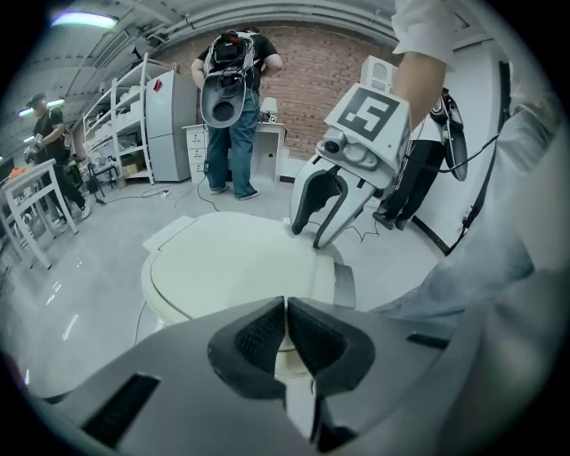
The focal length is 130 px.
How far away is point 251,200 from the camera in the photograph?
4.233 ft

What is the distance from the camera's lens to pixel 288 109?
1.451m

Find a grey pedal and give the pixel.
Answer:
(344, 285)

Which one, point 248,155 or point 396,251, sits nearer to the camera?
point 396,251

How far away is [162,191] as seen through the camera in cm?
121.9

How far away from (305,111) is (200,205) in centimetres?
176.4

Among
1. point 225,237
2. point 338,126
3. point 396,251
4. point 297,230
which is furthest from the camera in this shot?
point 396,251

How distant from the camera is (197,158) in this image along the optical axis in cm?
139.8

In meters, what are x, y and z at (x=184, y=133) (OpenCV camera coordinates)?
(-1.352, -1.337, 1.361)

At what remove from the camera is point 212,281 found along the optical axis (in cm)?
12.5

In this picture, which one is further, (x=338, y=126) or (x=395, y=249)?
(x=395, y=249)

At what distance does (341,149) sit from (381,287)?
796 millimetres

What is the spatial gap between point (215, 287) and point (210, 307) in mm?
21

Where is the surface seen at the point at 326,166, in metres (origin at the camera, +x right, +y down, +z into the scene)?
(0.057, -0.082, 0.162)

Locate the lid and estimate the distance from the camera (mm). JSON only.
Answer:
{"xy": [237, 263], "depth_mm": 141}

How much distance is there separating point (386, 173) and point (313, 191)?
3.89 inches

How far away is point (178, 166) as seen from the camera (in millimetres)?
1457

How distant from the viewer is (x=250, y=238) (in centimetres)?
16.6

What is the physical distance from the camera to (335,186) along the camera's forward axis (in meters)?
0.192
